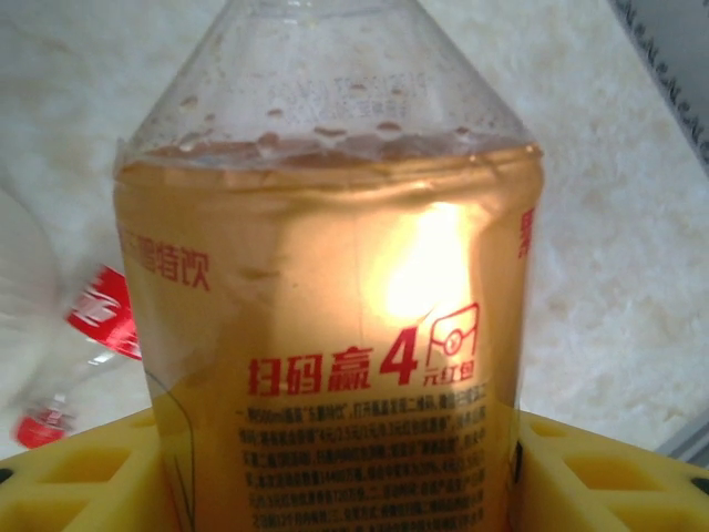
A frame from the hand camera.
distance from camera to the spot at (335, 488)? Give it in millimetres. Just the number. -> 56
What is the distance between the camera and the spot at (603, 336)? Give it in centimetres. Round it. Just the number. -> 44
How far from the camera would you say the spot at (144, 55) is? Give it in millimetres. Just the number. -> 387
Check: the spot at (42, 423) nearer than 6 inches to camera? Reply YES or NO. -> NO
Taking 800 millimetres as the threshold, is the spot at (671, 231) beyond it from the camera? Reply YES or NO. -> NO
